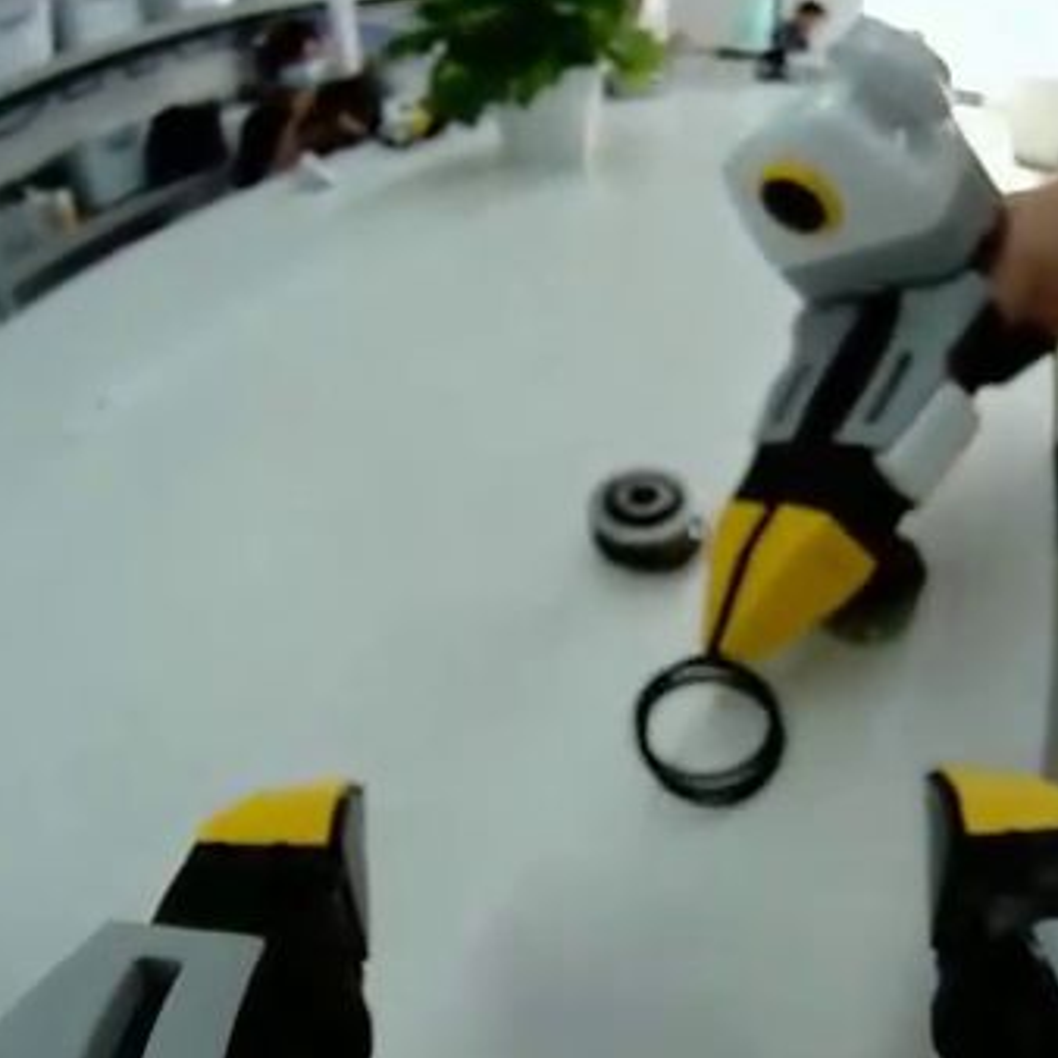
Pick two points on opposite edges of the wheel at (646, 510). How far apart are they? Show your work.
Real size ≈ 4.1 cm
Edges: (646, 467), (646, 571)
Apparent size = 571 − 467 = 104 px
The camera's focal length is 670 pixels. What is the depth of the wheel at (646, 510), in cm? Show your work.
Depth = focal length × real size ÷ apparent size = 670 × 4.1 ÷ 104 = 26.4 cm
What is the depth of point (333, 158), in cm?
108.9
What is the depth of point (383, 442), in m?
0.324
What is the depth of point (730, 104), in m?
1.251
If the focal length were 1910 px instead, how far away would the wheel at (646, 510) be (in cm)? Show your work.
Depth = focal length × real size ÷ apparent size = 1910 × 4.1 ÷ 104 = 75.3 cm
